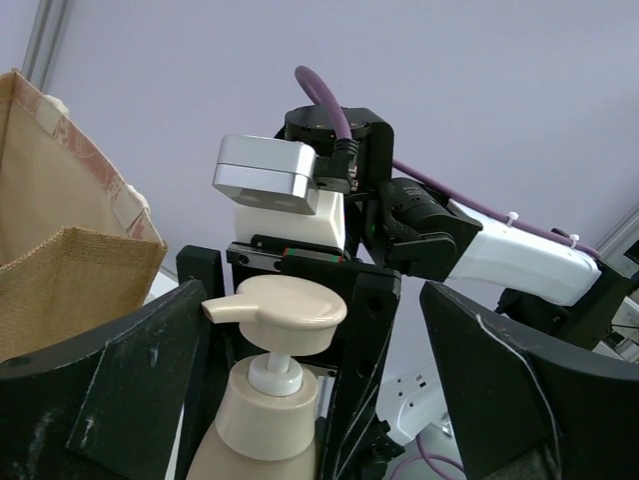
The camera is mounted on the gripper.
> Pixel (407, 221) — depth? In mm, please. Roughly is fine. Digits only.
291
> Pixel (550, 416) — depth? In mm, please. Roughly is fine. Digits only.
70
> Pixel (52, 128) — depth? In mm, please. Roughly is fine. Digits only.
422
> Pixel (174, 278) — depth? In mm, please. Roughly is fine. Digits only.
733
> Pixel (422, 459) — depth? In mm, please. Roughly is fine. Digits only.
659
